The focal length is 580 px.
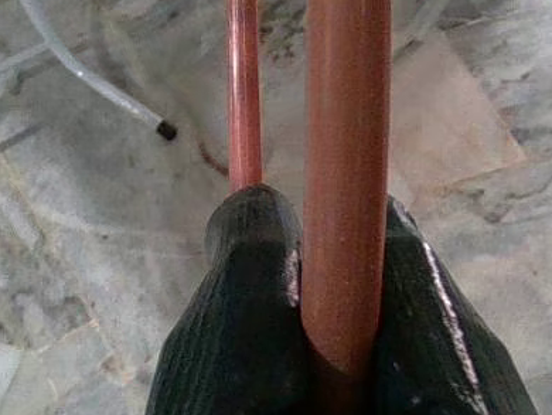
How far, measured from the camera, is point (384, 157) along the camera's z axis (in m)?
0.061

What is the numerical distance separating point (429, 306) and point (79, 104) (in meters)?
1.027

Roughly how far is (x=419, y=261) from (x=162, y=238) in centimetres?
84.2

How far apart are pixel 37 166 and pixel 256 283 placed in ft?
3.179

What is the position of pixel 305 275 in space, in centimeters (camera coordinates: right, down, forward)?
(0.3, 0.7, 6.3)

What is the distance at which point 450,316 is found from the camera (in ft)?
0.202

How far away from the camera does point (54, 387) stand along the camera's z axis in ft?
2.603

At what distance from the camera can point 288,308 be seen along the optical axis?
6.3 centimetres

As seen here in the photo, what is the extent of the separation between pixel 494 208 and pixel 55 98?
764 millimetres

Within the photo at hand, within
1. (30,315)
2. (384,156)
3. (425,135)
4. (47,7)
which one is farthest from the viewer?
(47,7)

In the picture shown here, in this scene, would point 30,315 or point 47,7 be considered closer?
point 30,315

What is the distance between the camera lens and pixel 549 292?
0.843 m

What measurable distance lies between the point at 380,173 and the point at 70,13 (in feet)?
3.930

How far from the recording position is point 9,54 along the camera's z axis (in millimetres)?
1062

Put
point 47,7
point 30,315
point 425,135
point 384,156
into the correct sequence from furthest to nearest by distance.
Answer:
point 47,7 > point 425,135 > point 30,315 > point 384,156

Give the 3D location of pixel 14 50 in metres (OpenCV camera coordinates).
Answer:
(-0.494, -0.297, 1.065)

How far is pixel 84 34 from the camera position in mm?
1088

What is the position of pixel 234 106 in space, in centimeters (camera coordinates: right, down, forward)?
(-0.9, -2.2, 12.7)

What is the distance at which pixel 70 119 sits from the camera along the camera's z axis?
98.9 centimetres

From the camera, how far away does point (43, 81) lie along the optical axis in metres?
1.029

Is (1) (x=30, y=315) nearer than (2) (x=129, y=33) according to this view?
Yes

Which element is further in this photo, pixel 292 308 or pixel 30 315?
pixel 30 315
